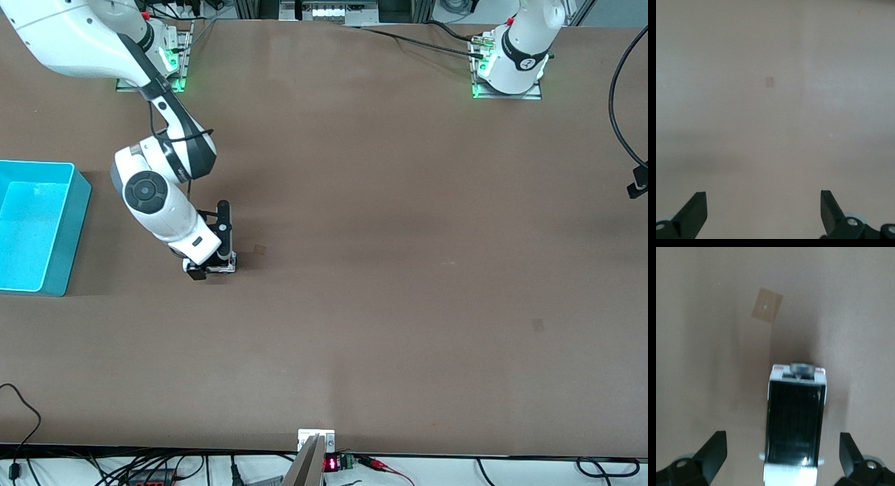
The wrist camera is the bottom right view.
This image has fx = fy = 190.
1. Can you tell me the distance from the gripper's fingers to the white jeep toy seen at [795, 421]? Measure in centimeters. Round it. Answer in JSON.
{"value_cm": 3}
